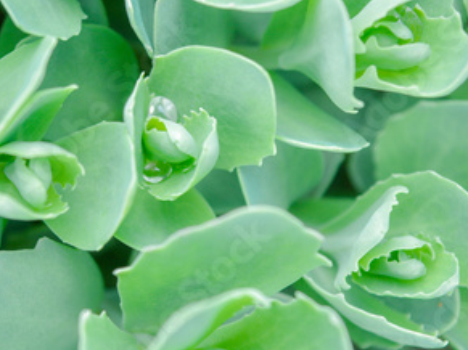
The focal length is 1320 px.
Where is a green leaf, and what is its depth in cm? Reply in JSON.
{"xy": [216, 264], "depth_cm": 31.5}
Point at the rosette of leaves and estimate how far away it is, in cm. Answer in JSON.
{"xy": [406, 259], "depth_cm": 35.0}
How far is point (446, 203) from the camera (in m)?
0.350
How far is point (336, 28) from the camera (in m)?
0.322
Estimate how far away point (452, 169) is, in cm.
38.3
